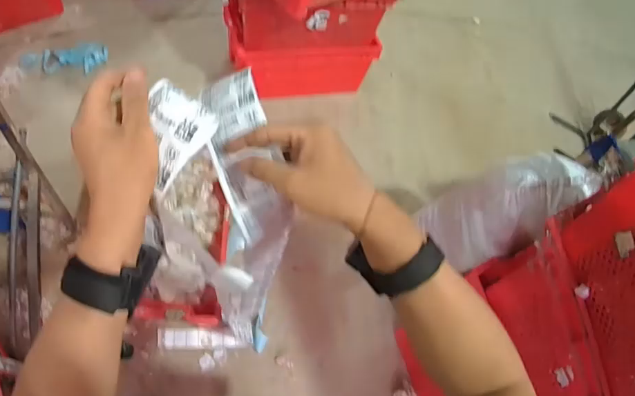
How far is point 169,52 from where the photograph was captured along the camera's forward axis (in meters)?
1.926

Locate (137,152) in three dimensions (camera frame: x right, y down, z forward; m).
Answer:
(-0.129, -0.034, 0.287)

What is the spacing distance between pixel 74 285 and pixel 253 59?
4.780 ft

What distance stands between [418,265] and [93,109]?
282mm

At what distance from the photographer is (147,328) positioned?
51.27 inches

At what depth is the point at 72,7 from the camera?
1.913 m

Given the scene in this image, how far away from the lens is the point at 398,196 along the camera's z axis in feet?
5.775

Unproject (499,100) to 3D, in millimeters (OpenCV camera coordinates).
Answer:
(1096, -565, 2300)

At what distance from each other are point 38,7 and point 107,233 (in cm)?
218.7

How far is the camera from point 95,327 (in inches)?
10.60

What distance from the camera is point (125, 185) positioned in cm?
28.2

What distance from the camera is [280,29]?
58.32 inches

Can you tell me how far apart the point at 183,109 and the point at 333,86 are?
5.599ft

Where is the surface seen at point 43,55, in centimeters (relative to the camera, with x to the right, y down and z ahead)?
(-127.1, -71.4, 164.3)

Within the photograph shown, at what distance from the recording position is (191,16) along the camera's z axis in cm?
208.2

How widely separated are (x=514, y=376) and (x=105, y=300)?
1.099 ft

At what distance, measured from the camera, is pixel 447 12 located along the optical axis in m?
2.730
